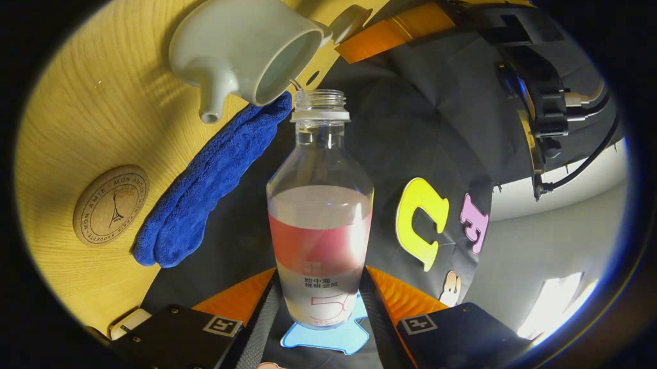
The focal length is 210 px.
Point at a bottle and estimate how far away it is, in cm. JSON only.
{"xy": [319, 187], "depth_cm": 8.9}
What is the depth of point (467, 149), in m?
0.709
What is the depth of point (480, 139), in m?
0.697
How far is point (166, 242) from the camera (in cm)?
19.3
